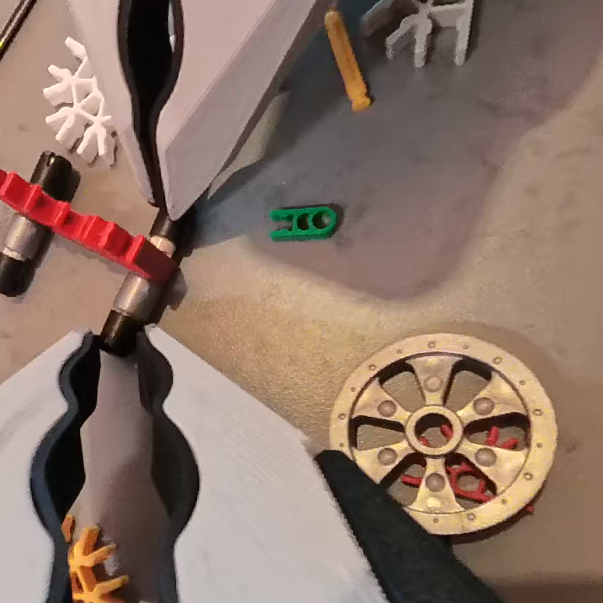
Prompt: How far off is the surface at x=10, y=48 from whoever took this picture, in m?
Response: The depth is 0.176 m.

Prompt: please estimate depth for the surface at x=446, y=132
Report lengths in m.
Response: Approximately 0.151 m.

Prompt: Tell me if the surface at x=331, y=16 is farther away than the surface at x=135, y=139.
Response: Yes.

Prompt: Give me the depth of the surface at x=273, y=255. Report lengths in m.
Response: The camera is 0.150 m from the surface at x=273, y=255.

Prompt: Range to the surface at x=17, y=361, in m?
Response: Approximately 0.154 m.

